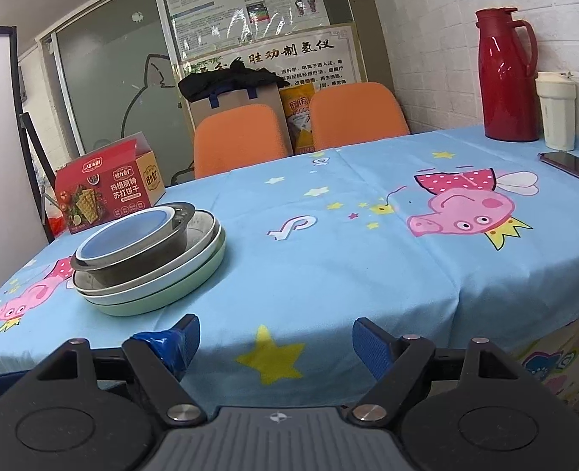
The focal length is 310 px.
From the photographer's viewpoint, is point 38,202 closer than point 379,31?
Yes

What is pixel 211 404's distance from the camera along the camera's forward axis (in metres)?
0.228

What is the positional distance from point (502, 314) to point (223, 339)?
21.6 centimetres

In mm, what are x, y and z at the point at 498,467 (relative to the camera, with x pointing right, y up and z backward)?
(36, -39, -34)

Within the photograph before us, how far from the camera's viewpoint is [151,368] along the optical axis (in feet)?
0.231

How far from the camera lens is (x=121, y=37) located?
1354mm

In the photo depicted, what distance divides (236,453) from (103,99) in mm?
2009

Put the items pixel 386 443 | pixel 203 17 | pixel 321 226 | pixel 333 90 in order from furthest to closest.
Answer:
pixel 203 17
pixel 333 90
pixel 321 226
pixel 386 443

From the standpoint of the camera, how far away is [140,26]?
1334 mm

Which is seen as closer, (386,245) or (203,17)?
(386,245)

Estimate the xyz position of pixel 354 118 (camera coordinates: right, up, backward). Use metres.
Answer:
(0.246, 0.442, -1.123)

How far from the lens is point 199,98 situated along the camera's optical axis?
1.339m

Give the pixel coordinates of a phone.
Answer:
(577, 167)

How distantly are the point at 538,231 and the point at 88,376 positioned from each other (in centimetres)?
34.3

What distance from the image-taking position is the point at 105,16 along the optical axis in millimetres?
1283

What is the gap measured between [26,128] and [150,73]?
39.93 inches

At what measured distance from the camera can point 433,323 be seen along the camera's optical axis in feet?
0.665

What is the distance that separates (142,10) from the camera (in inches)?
50.77
